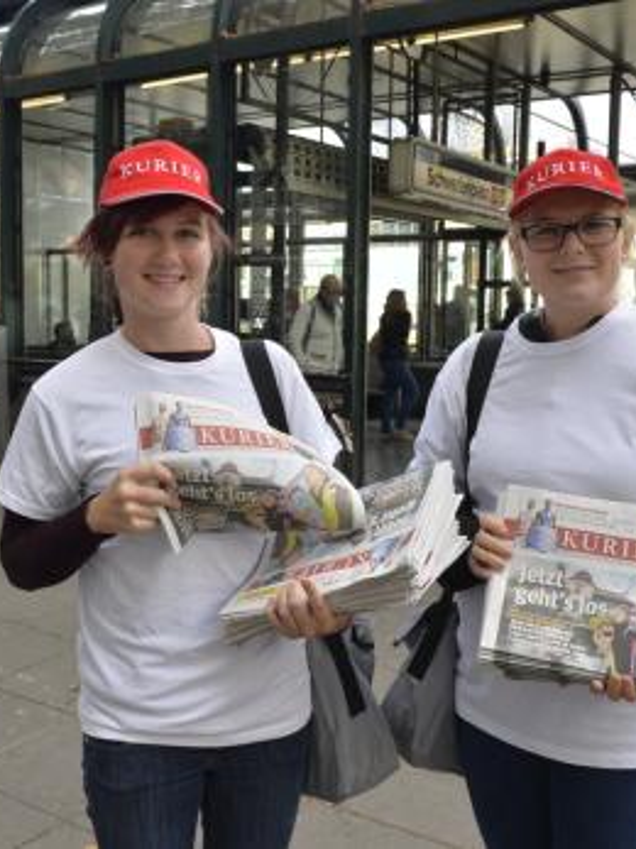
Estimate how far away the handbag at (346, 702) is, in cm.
182.0
